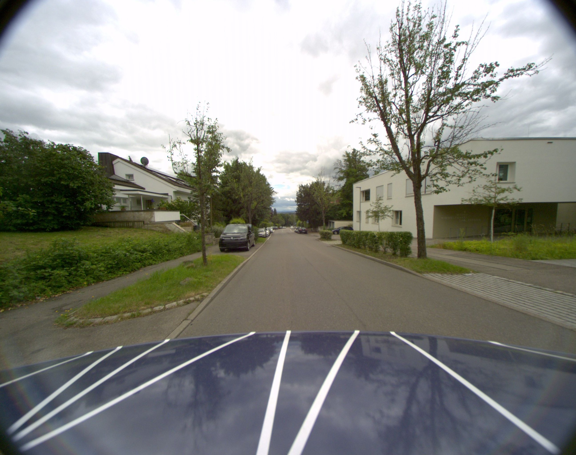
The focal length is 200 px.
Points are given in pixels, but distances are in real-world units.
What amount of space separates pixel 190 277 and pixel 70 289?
3.24 meters

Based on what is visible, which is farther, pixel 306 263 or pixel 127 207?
pixel 127 207

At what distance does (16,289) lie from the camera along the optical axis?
4.40 meters

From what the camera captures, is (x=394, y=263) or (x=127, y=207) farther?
(x=127, y=207)

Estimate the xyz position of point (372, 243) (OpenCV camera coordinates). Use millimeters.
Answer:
(4392, 745, 10704)

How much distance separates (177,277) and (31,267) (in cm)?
355

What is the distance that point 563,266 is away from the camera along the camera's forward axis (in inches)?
284

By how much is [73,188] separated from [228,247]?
27.0ft

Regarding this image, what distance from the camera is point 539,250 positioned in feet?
27.2

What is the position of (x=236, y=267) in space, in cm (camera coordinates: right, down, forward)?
(-208, 146, 793)

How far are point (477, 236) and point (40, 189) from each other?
1263 inches

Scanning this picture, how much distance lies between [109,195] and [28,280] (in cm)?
904

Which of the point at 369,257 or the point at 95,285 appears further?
the point at 369,257

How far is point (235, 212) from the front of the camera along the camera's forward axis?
34.5 metres

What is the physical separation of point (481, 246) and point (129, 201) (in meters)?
27.7

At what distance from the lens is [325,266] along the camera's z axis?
8394mm

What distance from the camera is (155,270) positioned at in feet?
27.3

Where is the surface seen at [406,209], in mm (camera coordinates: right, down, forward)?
(12861, -2264, 22195)

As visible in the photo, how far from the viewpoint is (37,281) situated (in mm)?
5190

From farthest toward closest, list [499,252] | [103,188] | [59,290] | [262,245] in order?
[262,245], [103,188], [499,252], [59,290]

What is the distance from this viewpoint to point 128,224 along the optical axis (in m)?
14.6

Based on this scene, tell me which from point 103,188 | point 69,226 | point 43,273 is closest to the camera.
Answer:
point 43,273

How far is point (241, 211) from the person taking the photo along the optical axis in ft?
112
